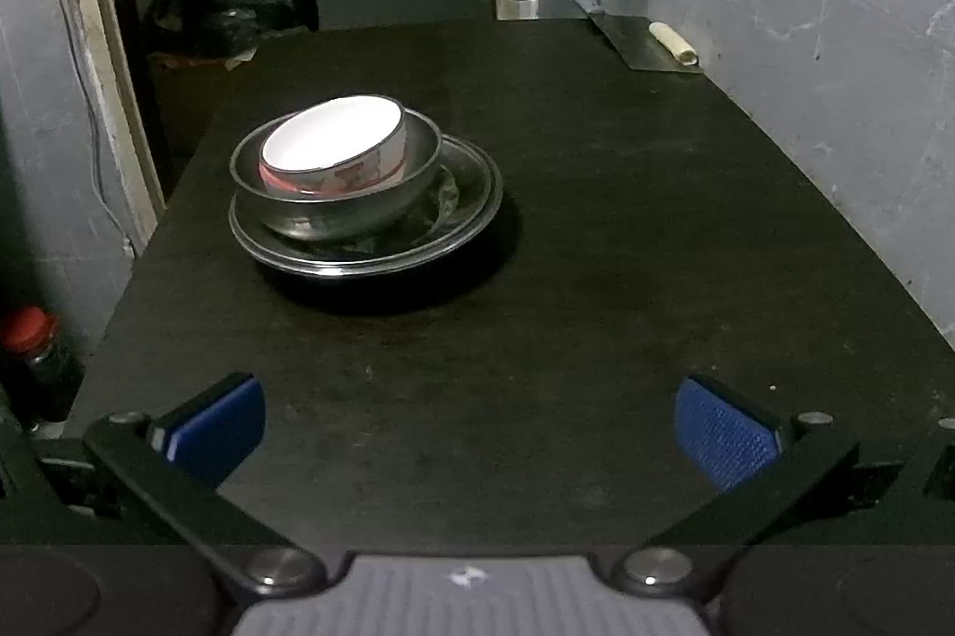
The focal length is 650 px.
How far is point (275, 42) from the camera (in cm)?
75.5
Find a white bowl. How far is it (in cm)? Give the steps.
Location: (343, 144)
Edge pixels: (258, 162), (407, 132)
Span in pixels = sqrt((407 - 258)**2 + (162 - 132)**2) = 152 px
Physical span ~ 8.8 cm
Distance from the camera = focal length * physical span / span in pixels = 650 * 8.8 / 152 = 37.6 cm
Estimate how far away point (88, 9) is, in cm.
93.2
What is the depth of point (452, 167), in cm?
41.5
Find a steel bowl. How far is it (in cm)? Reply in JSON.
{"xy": [314, 219], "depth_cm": 34.2}
